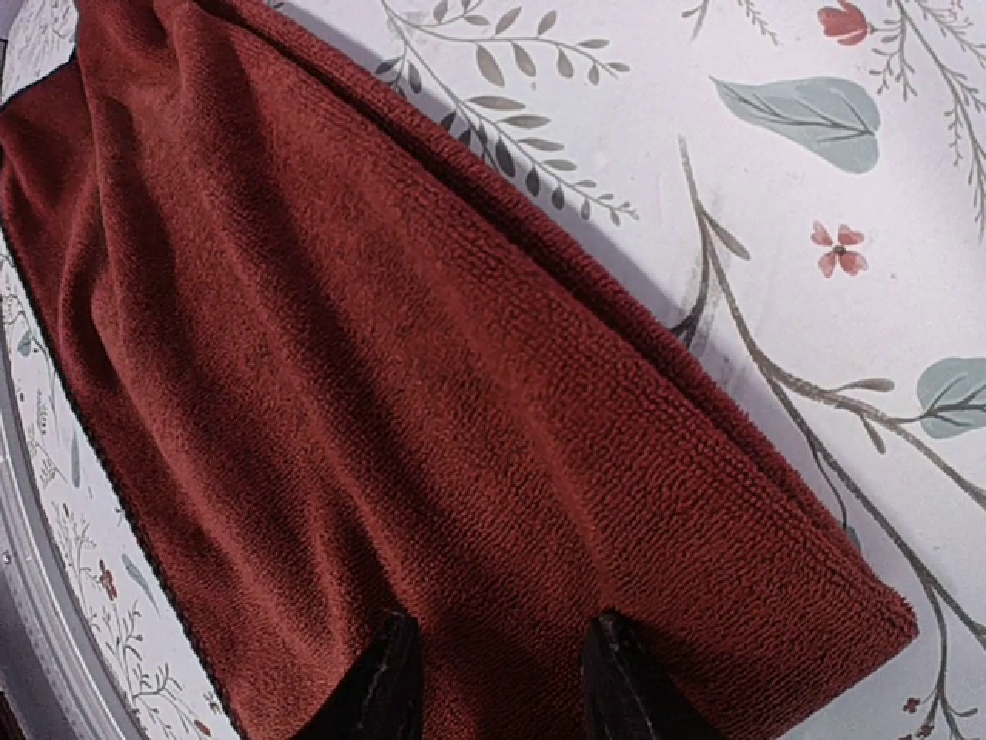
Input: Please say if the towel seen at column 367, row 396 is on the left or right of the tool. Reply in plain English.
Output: The side of the gripper that the towel seen at column 367, row 396 is on is the left.
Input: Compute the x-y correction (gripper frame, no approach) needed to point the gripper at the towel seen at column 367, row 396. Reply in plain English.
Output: The in-plane displacement from the gripper axis to the towel seen at column 367, row 396 amounts to 2.7 cm to the left and 3.7 cm up.
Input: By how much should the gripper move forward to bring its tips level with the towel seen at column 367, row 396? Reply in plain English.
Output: Measured along the approach axis, the fingertips are short of the towel seen at column 367, row 396 by 3.0 cm.
